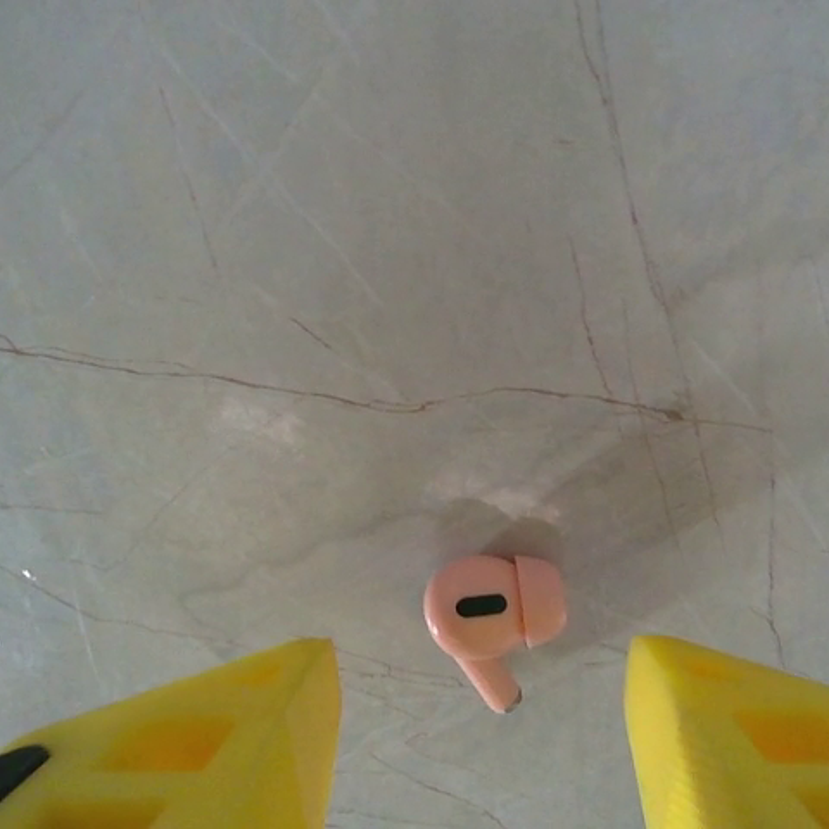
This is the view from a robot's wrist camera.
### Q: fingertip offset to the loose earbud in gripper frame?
Right 0.002m, then up 0.000m, then forward 0.012m

